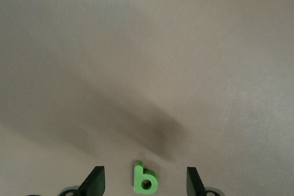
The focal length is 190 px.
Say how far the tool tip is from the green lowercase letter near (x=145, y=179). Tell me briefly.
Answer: approx 1.8 centimeters
